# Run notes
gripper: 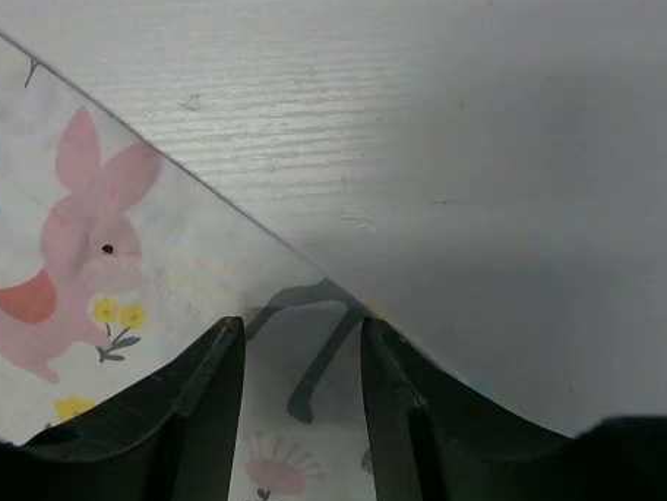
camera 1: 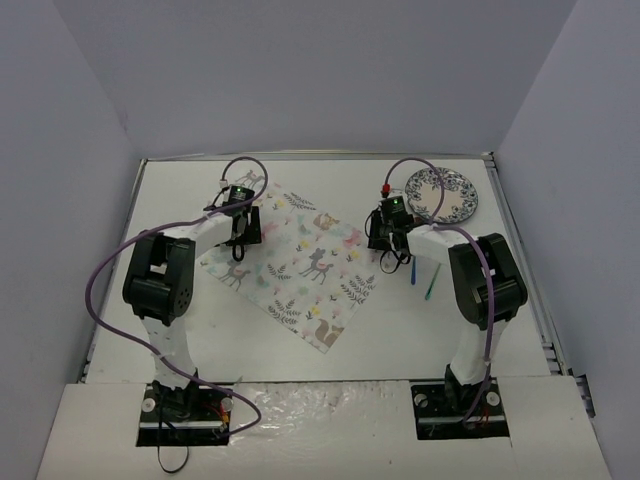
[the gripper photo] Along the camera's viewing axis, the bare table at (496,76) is 13.6 centimetres out.
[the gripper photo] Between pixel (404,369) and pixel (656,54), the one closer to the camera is pixel (404,369).
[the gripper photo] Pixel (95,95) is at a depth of 14.7 centimetres.
